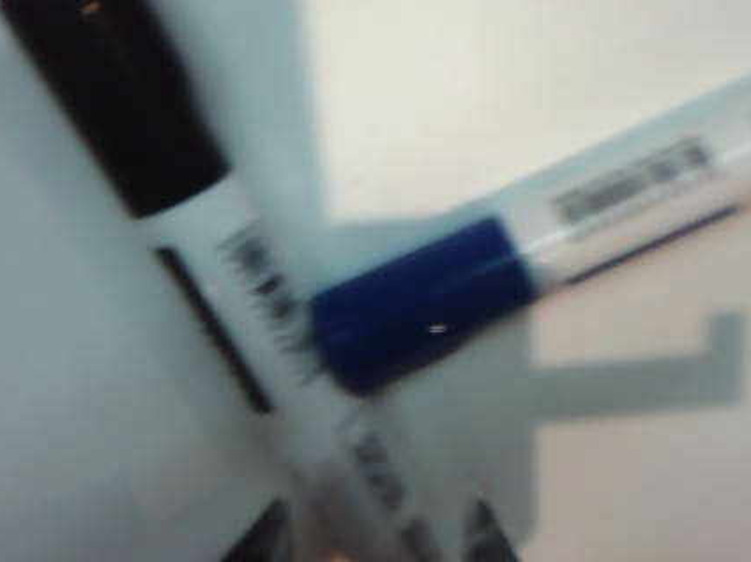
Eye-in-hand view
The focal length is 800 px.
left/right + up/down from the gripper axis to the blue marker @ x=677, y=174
right: 0.04 meters, up: 0.03 meters
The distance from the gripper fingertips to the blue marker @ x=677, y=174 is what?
~0.06 meters
